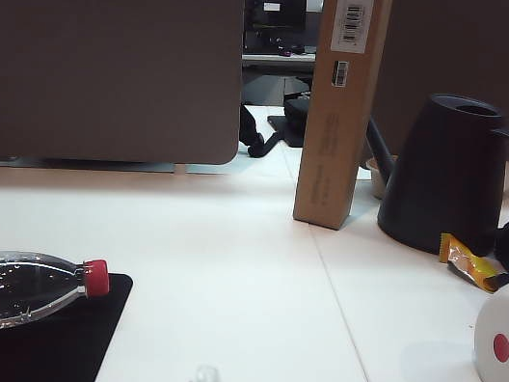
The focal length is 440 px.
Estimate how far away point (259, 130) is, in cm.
112.1
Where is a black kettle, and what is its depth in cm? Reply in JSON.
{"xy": [443, 173], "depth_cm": 51.6}
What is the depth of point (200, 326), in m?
0.392
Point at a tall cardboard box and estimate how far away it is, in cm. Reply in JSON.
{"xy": [339, 105], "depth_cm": 53.3}
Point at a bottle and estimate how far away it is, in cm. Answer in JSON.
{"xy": [25, 288], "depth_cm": 35.6}
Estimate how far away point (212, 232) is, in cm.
56.7
